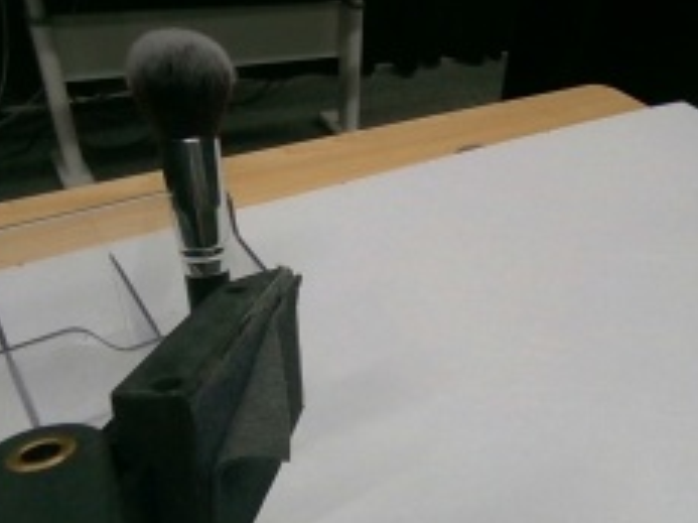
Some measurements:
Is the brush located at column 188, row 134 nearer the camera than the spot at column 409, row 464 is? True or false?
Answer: true
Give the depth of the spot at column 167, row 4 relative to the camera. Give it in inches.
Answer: 66.0in
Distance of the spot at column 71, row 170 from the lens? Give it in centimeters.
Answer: 169.9cm
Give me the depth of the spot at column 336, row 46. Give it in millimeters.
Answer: 1893mm
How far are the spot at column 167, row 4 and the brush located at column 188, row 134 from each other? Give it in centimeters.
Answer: 158.6cm
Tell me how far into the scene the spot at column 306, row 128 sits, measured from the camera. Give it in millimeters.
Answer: 2061mm
